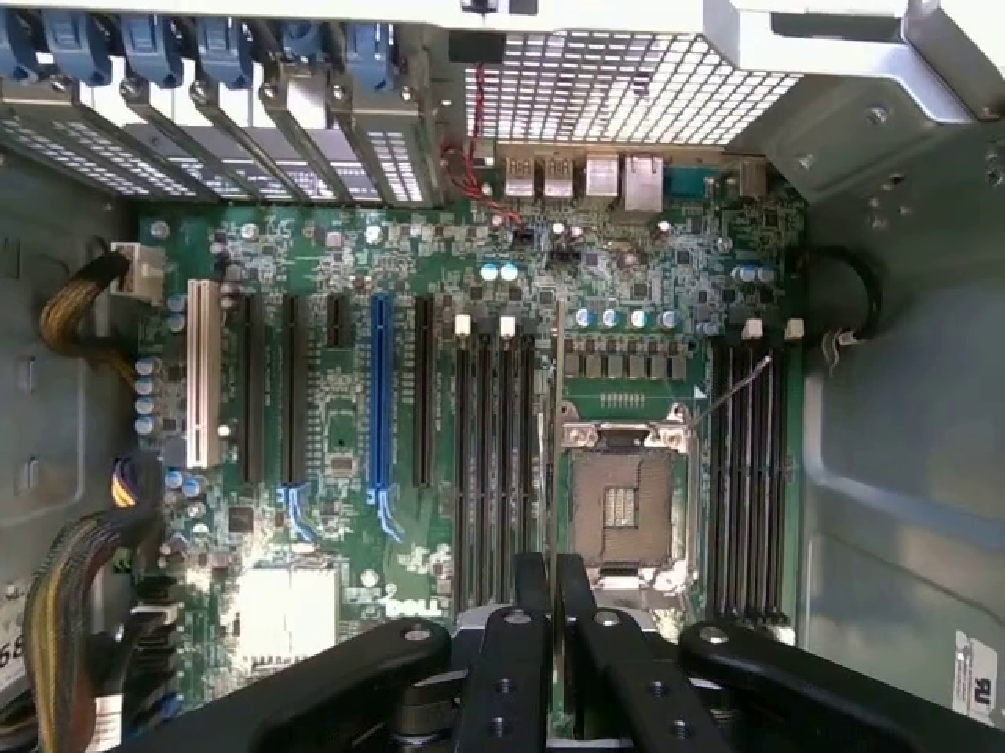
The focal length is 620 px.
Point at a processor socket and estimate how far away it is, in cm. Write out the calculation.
Position in the image: (624, 507)
Edges: (569, 505), (691, 505)
Size in the image = 691 - 569 = 122 px
Real size ≈ 6.1 cm
Distance = focal length × real size / size in the image = 620 × 6.1 / 122 = 31.0 cm
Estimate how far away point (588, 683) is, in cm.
9.9
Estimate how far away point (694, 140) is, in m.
0.259
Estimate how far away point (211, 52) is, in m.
0.169
